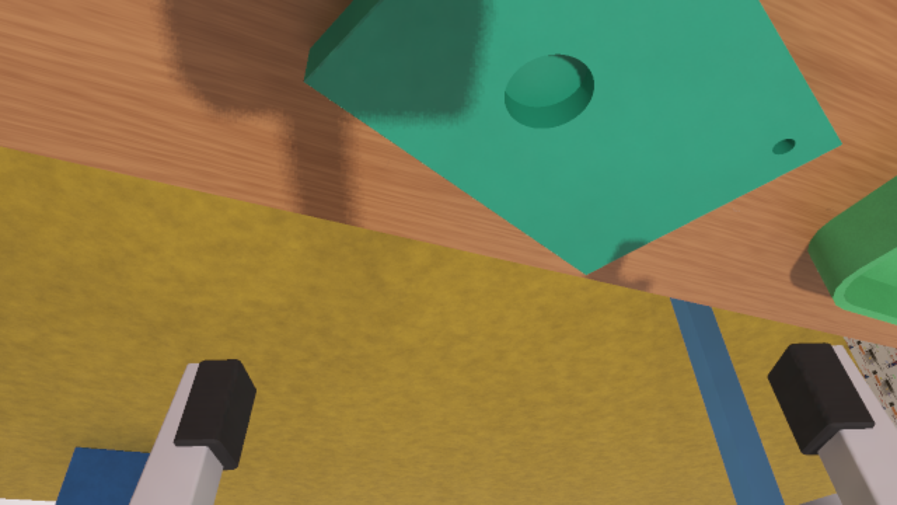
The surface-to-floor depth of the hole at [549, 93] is 0.9 cm.
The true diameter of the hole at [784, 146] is 0.6 cm.
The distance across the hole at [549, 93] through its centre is 2.2 cm.
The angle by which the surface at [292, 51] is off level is 0 degrees.
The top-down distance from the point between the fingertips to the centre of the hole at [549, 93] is 2.0 cm.
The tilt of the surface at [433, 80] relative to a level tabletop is 0 degrees.
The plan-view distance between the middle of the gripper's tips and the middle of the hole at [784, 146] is 8.4 cm.
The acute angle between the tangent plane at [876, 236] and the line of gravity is 0 degrees.
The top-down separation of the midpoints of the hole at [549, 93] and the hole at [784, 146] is 7.1 cm.
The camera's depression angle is 37 degrees.
